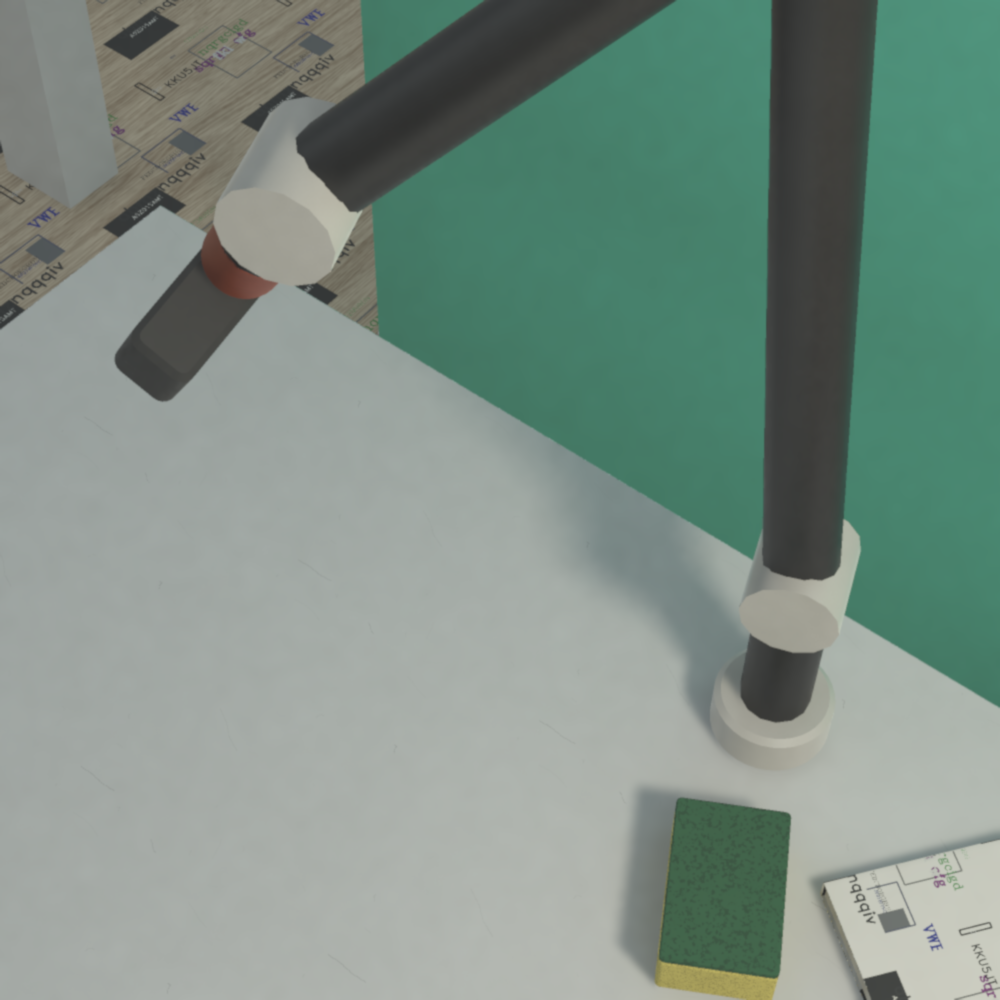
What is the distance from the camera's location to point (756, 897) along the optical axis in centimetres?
114.0

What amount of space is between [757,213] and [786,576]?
48.2 cm

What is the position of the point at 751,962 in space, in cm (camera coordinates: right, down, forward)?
(14.2, 26.2, 111.5)

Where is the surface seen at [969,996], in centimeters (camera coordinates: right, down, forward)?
(26.9, 28.4, 112.9)

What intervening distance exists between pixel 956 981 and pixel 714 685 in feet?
0.76

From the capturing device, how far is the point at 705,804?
1.18 m

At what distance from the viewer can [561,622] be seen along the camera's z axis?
1.31 meters

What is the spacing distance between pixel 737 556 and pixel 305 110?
22.07 inches

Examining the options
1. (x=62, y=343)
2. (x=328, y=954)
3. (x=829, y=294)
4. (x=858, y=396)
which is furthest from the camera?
(x=858, y=396)

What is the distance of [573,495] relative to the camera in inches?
54.02

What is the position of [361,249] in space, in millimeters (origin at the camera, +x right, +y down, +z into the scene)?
(-168, -304, 2396)

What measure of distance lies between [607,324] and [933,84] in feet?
1.52

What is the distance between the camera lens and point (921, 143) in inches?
53.40

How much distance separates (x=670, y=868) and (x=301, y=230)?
47.6 centimetres

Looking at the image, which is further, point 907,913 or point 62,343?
point 62,343

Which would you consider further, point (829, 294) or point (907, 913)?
point (907, 913)

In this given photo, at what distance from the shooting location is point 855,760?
1.24 meters

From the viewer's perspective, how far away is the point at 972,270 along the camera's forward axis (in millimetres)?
1402

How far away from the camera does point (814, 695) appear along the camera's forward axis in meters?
1.23

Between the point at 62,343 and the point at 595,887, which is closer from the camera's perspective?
the point at 595,887

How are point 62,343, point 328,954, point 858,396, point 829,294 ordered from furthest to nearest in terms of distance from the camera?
1. point 858,396
2. point 62,343
3. point 328,954
4. point 829,294

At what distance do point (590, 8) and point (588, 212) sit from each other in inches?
32.85

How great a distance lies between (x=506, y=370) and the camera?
6.119 feet
